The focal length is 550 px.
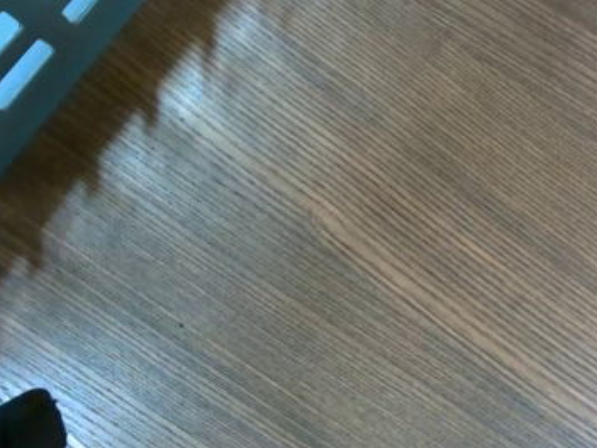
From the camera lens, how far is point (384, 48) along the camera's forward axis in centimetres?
22.6

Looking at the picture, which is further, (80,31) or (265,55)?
(265,55)

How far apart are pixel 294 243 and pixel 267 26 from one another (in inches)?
3.57

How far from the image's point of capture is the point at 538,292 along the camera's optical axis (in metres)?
0.214

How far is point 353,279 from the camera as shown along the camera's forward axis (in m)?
0.220

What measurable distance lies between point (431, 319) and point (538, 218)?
0.197 feet

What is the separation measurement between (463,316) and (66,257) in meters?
0.161

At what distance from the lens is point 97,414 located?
8.78 inches

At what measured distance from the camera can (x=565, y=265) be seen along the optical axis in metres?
0.214

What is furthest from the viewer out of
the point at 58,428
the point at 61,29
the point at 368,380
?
the point at 368,380

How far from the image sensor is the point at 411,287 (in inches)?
8.58

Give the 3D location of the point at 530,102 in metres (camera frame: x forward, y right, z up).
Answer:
(0.220, 0.096, 0.050)

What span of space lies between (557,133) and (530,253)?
0.167ft

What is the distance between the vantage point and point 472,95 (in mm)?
222

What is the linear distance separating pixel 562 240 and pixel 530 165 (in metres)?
0.033

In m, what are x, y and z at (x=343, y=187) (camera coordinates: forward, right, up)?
(0.223, 0.019, 0.015)

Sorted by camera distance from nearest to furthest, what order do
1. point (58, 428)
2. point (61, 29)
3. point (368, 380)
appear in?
point (58, 428) < point (61, 29) < point (368, 380)

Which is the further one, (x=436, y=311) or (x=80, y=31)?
(x=436, y=311)

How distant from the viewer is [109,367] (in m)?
0.224

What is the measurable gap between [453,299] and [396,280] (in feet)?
0.080

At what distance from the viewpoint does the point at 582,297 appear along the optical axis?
21.3 cm

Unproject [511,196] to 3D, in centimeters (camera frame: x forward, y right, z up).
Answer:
(21.8, 8.7, 1.1)
